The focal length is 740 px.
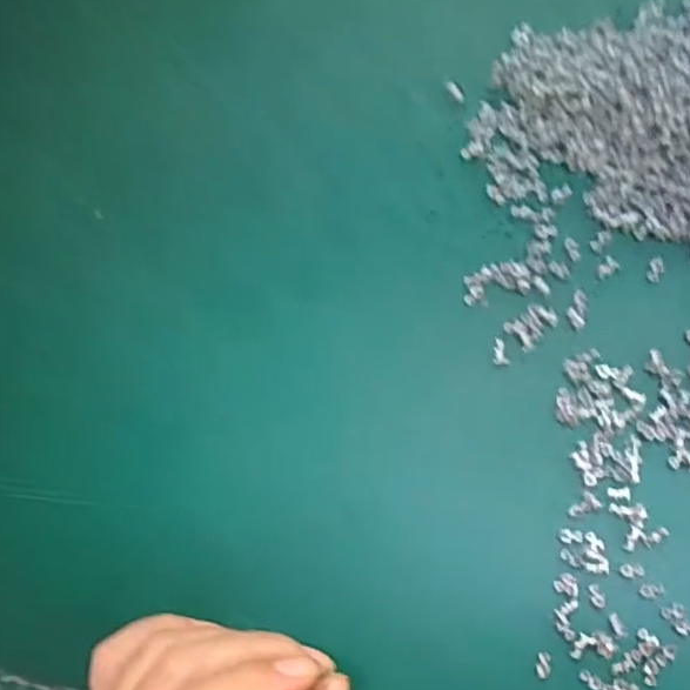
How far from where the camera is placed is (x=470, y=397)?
0.896 feet

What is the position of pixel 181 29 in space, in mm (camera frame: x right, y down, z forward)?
(-62, -124, 365)

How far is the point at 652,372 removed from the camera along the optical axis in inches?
10.05

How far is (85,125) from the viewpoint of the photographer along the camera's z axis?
1.180ft

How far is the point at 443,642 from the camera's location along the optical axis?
0.805 feet

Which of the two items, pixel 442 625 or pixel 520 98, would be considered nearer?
pixel 442 625

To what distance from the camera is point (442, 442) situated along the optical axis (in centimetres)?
27.1

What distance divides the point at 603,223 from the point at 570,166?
0.087 ft

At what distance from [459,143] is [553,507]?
0.15m

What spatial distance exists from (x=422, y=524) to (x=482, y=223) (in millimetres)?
118

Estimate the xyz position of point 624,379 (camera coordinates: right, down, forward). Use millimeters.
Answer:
(102, 12, 257)

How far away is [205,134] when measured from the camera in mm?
345

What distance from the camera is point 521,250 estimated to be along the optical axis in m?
0.29

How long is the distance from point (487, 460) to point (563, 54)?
158mm

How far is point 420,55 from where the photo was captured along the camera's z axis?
1.080 ft

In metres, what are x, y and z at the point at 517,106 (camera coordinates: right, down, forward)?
(0.070, -0.089, 0.305)

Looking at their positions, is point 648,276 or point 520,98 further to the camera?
point 520,98

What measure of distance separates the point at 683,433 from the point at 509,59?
163mm

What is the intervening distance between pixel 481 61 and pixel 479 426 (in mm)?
147

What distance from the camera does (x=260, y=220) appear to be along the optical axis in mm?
322
